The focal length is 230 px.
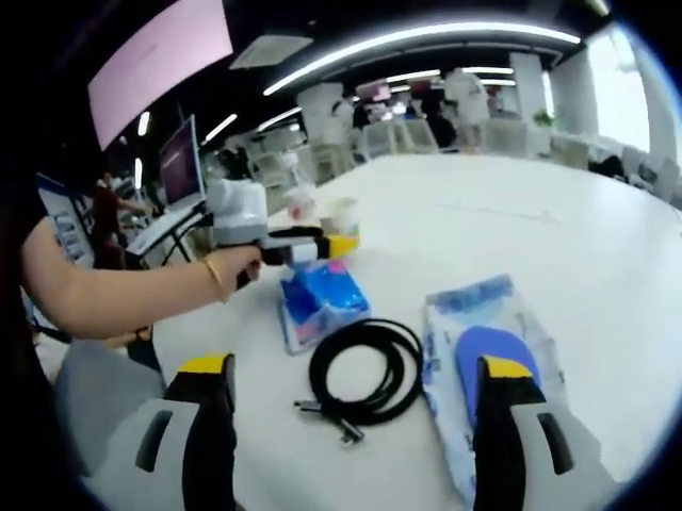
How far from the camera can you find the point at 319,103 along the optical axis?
4.687m

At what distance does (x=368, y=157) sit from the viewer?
277.8 cm

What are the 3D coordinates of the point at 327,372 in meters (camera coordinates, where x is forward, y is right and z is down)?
(0.204, -0.024, 0.113)

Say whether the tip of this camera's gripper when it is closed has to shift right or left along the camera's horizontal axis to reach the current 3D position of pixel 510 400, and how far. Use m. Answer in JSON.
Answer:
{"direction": "right", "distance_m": 0.051}

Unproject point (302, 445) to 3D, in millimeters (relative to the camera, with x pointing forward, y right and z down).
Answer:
(143, -43, 163)

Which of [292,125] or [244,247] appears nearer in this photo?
[244,247]

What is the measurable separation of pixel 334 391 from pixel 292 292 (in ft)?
0.526

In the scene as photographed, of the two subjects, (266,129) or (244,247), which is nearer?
(244,247)

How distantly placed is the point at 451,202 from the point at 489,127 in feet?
6.419

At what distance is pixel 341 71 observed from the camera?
4203 millimetres

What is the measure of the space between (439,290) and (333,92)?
19.762 ft

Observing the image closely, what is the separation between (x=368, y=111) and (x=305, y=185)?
11.251 ft

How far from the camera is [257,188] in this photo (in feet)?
0.769

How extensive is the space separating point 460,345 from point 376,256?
0.205 meters

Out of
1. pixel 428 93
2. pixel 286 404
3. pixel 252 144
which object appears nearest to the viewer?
pixel 286 404

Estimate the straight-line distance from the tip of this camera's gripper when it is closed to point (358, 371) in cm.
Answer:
9.0

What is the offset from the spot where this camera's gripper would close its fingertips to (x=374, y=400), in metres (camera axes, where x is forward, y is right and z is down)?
(0.034, 0.008, 0.063)

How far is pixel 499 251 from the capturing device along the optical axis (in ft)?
0.950

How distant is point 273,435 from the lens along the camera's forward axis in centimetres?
15.2

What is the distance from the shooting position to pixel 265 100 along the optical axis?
4.384 m

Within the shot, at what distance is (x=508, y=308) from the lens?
0.189 meters

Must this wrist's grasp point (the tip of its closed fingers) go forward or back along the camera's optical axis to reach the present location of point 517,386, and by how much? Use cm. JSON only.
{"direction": "back", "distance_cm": 6.3}

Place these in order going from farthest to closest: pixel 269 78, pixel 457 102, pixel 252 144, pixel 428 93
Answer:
1. pixel 252 144
2. pixel 269 78
3. pixel 428 93
4. pixel 457 102

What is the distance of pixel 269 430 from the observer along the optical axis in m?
0.158

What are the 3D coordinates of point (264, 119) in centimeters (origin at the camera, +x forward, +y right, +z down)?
(474.4, -225.9, -362.1)

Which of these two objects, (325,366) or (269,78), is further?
(269,78)

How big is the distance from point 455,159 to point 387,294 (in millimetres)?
779
